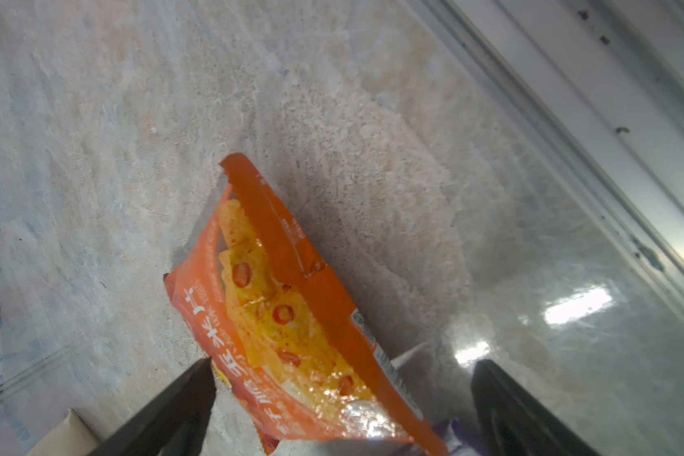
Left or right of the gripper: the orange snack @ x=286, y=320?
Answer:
left
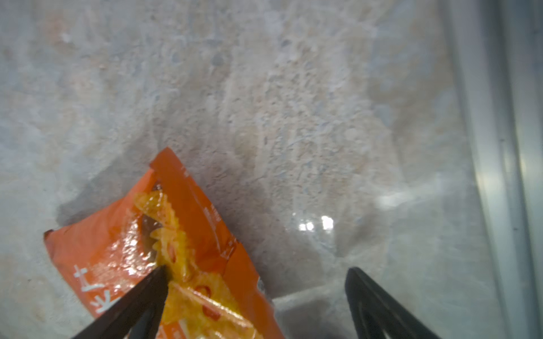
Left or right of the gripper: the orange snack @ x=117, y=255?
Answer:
left
